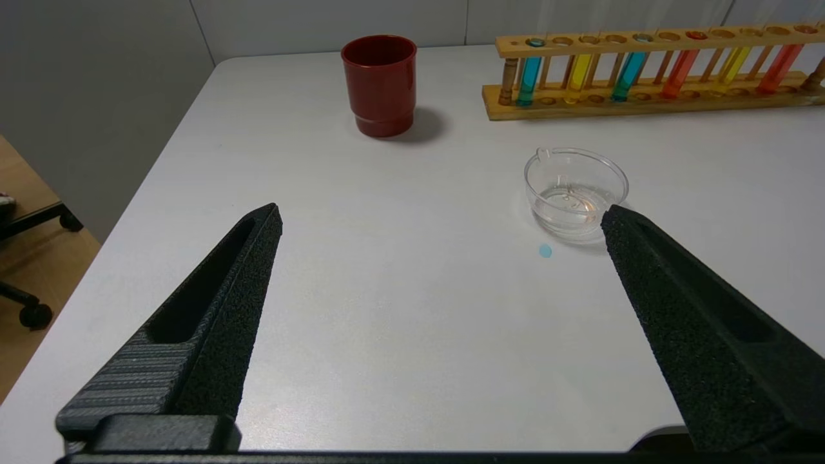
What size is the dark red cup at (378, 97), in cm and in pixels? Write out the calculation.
Physical size ≈ 11.6 cm
Edges: (378, 35), (378, 136)
Size in pixels = 136 - 35 = 101 px
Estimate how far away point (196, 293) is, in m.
0.086
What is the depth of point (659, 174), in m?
0.426
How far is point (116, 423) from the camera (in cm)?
6.1
